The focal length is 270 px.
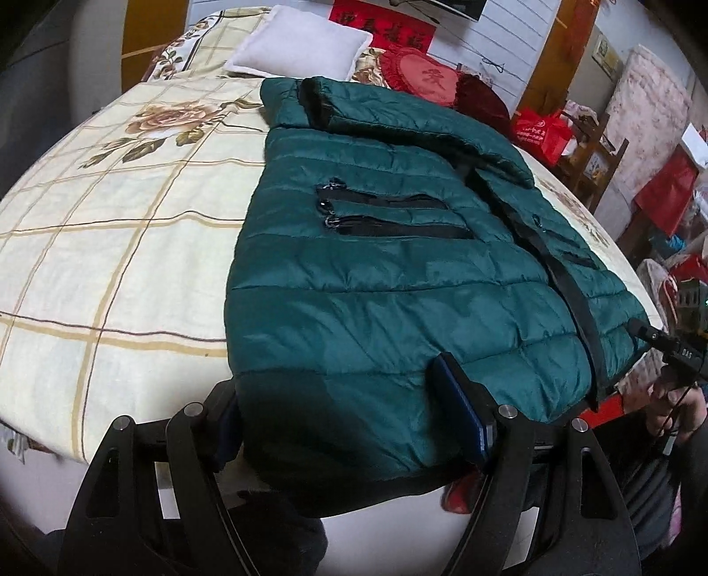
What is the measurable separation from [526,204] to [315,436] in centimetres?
36.3

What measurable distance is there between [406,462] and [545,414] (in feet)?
0.263

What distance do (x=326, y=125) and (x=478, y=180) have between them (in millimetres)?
185

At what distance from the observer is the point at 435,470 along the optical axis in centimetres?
8.0

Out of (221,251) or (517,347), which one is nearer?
(517,347)

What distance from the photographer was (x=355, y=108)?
25.0cm

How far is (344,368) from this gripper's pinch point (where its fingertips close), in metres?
0.029

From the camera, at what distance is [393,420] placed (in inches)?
3.48

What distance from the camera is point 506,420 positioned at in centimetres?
6.5

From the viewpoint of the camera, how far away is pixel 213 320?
0.437 feet

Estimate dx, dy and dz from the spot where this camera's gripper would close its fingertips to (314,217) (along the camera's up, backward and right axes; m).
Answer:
(0.079, -0.031, -0.022)

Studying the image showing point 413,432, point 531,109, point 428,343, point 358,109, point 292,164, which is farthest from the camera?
point 531,109

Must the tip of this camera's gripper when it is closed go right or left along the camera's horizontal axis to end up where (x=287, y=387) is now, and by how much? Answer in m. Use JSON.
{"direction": "left", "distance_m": 0.022}

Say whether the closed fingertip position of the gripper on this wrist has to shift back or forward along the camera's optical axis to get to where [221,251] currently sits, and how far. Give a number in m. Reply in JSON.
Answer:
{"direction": "forward", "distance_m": 0.033}

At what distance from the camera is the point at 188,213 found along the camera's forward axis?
0.178 meters

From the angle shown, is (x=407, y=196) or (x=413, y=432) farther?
(x=407, y=196)

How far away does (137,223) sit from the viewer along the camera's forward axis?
159 millimetres

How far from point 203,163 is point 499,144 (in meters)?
0.415

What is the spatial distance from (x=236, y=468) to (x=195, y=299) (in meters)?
0.093

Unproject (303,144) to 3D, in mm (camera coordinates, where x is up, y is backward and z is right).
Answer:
(134, -225, -44)

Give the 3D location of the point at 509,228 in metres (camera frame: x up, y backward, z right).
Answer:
(0.057, -0.220, 0.147)

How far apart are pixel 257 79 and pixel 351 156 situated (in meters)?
0.598

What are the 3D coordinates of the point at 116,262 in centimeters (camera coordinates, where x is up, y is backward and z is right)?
(1.8, -13.5, -16.0)

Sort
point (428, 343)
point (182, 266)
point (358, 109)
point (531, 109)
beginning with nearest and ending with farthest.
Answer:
point (428, 343) < point (182, 266) < point (358, 109) < point (531, 109)

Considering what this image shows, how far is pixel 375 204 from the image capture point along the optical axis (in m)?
0.193

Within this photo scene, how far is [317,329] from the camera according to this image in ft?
0.355

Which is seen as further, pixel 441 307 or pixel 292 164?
pixel 292 164
